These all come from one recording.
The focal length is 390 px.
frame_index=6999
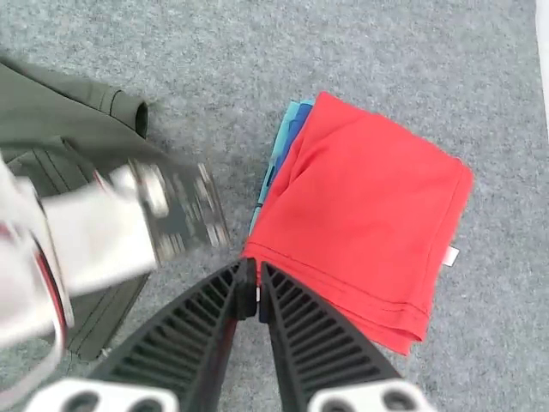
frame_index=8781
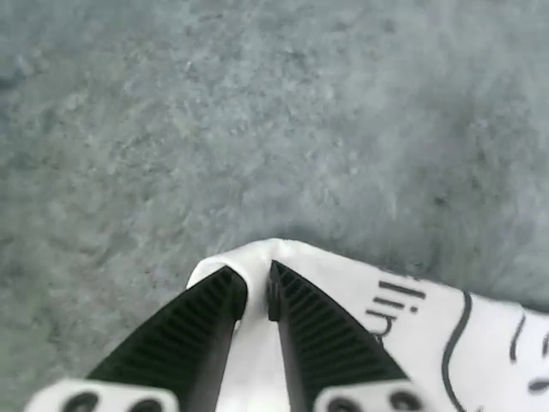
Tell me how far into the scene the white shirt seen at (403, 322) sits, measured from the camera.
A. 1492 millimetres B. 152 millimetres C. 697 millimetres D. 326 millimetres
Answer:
B
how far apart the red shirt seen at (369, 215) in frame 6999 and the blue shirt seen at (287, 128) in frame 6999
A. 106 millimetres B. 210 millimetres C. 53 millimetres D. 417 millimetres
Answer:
A
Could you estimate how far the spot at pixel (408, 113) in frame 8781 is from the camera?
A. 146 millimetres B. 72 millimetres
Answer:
A
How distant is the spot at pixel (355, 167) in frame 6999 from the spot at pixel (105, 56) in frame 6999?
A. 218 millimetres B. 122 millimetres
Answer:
A
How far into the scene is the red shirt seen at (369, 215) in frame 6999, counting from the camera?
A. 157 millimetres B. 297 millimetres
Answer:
B
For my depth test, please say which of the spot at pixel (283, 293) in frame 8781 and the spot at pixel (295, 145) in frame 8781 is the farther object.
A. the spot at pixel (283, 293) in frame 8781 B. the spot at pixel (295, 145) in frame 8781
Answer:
B
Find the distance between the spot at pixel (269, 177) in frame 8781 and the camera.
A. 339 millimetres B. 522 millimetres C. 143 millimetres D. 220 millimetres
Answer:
C
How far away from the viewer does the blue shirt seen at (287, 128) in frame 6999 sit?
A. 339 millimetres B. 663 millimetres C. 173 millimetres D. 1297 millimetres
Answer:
A
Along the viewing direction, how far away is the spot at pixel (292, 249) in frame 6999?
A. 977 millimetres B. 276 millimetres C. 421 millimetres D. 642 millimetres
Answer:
B
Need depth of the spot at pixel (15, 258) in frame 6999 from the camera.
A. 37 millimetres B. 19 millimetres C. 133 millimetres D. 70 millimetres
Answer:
C
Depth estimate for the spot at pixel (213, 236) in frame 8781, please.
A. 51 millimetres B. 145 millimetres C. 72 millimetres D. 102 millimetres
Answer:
B
